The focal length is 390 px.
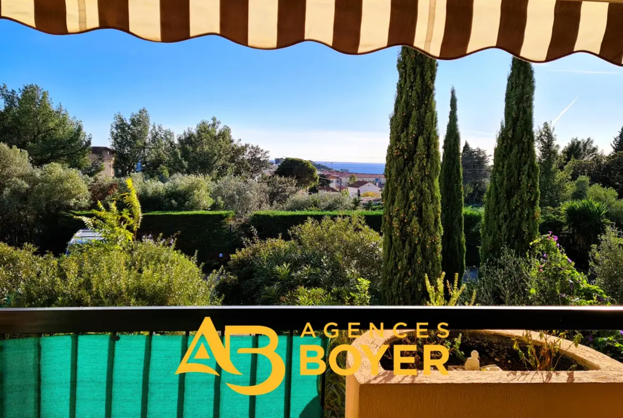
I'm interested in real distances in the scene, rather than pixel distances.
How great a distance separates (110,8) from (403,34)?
105 centimetres

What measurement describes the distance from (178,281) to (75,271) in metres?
0.95

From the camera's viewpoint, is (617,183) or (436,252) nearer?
(436,252)

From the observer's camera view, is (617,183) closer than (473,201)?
Yes

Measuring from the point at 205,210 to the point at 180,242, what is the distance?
182 cm

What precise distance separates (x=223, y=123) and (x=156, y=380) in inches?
1050

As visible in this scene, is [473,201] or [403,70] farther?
[473,201]

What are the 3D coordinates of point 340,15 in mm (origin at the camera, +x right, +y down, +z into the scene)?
(105, -701, 1420)

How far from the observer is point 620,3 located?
158 cm

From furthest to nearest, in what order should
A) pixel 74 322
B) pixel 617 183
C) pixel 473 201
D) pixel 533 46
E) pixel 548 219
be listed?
1. pixel 473 201
2. pixel 617 183
3. pixel 548 219
4. pixel 533 46
5. pixel 74 322

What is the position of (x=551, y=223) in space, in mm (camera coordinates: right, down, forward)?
(6532, 391, 10664)

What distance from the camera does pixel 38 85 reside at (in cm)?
2225

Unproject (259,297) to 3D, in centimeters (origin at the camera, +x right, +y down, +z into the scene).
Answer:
(-80, 137, 606)

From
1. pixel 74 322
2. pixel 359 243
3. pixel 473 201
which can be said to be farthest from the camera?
pixel 473 201

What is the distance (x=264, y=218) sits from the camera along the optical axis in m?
11.3

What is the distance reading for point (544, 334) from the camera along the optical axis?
5.89 feet

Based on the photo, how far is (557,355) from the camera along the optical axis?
1.93 m

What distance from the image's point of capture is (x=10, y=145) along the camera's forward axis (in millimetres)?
20953

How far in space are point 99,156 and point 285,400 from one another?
29.1 metres

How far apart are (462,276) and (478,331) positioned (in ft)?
16.2

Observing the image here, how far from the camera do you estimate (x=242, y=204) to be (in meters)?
15.0

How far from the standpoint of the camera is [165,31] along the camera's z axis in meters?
1.39

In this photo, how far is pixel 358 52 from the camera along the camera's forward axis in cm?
147
